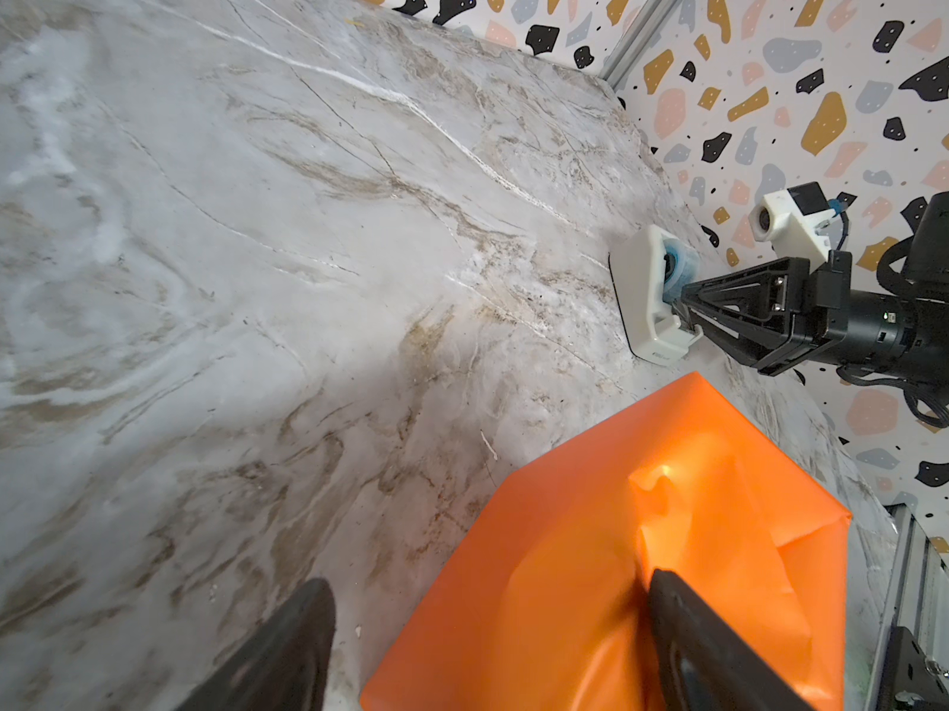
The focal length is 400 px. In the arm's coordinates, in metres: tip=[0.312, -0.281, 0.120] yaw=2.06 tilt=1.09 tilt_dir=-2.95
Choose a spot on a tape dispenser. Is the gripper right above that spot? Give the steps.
Tape dispenser: at (646, 294)
Where the gripper would land: (373, 611)
Gap right in the image ≈ 0.199 m
Gap up in the image ≈ 0.229 m
Image right, in the arm's axes = (cos(yaw), sin(yaw)) = (cos(2.06), sin(2.06)) = (-0.470, 0.883)
Image up, in the arm's axes = (-sin(yaw), cos(yaw)) = (-0.883, -0.470)
Move = gap right × image right + gap up × image up = 0.199 × (-0.470, 0.883) + 0.229 × (-0.883, -0.470) = (-0.296, 0.068) m
New position = tip + move = (0.312, -0.281) + (-0.296, 0.068) = (0.016, -0.213) m
Distance to move = √((-0.296)² + 0.068²) = 0.304 m
Lined up (within 0.02 m)? 0.304 ≥ 0.02, so no
